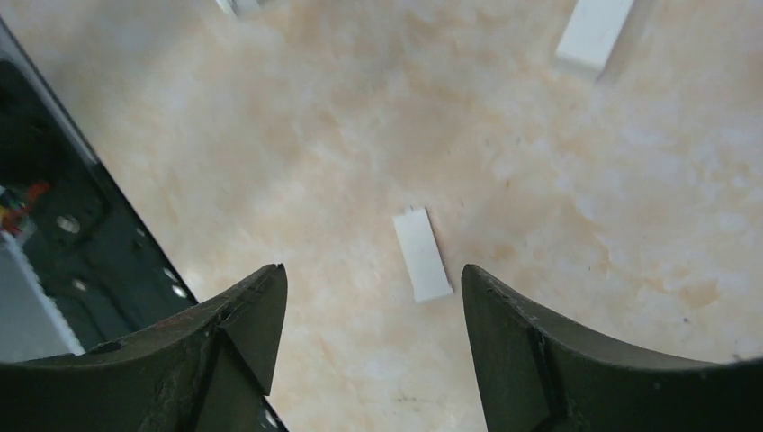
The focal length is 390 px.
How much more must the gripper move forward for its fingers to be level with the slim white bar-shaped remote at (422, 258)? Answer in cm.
Around 7.1 cm to go.
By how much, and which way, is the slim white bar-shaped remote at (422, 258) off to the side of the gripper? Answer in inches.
Close to 1.3 in right.
